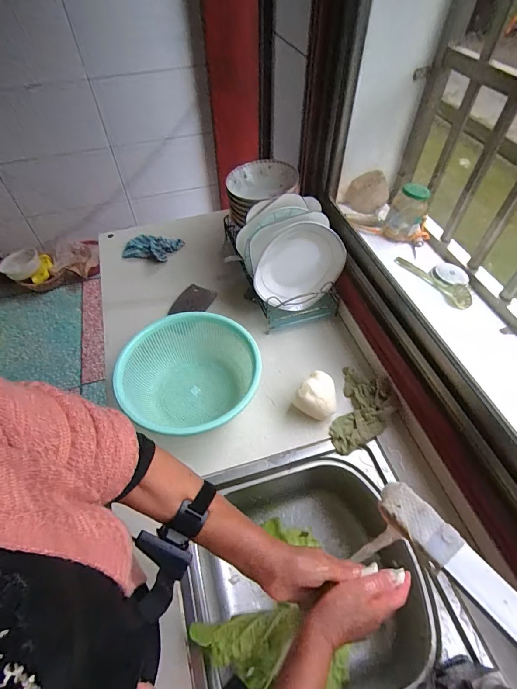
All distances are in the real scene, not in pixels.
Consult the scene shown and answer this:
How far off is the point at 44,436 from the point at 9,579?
0.346ft

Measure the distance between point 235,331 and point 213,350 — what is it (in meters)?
0.067

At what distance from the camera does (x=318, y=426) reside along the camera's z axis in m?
0.706

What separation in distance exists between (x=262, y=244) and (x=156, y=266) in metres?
0.388

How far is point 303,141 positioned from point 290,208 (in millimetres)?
259

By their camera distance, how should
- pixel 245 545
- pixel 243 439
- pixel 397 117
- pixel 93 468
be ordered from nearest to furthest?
1. pixel 93 468
2. pixel 245 545
3. pixel 243 439
4. pixel 397 117

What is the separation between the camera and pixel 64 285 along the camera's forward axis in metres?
1.991

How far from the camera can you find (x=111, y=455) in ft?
1.125

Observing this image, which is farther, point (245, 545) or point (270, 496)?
point (270, 496)

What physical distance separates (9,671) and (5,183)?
2.274m

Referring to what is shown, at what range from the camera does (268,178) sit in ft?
3.003

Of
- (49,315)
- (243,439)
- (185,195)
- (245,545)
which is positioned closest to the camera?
(245,545)

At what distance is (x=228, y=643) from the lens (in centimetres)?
45.3

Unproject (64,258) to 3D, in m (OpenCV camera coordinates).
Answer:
(-1.121, -0.494, 2.003)

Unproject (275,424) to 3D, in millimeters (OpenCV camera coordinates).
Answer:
(35, 166, 714)

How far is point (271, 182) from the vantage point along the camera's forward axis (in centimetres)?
92.0

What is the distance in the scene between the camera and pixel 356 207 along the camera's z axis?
97.5 centimetres

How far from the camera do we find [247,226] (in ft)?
2.583

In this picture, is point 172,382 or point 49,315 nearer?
point 172,382

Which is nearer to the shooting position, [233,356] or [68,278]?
[233,356]

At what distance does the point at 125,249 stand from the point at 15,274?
1273mm

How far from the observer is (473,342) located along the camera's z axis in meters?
0.745

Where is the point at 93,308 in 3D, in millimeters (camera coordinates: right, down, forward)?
(-928, -202, 1950)
